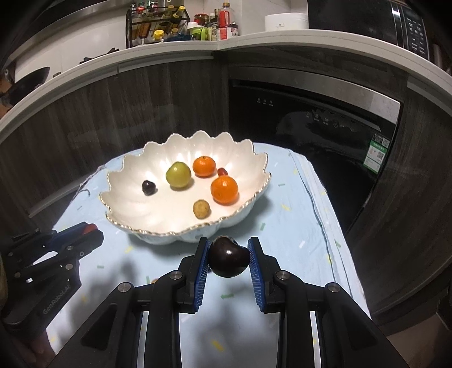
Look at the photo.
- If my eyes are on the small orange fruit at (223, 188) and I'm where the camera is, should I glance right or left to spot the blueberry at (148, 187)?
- Left
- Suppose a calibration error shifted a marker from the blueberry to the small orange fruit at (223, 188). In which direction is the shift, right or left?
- Right
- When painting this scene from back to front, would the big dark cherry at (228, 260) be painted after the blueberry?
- Yes
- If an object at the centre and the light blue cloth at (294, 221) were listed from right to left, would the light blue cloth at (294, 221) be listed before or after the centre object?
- Before
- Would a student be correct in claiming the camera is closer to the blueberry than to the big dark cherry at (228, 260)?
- No
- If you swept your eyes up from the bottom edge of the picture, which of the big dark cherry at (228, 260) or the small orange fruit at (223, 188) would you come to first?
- The big dark cherry
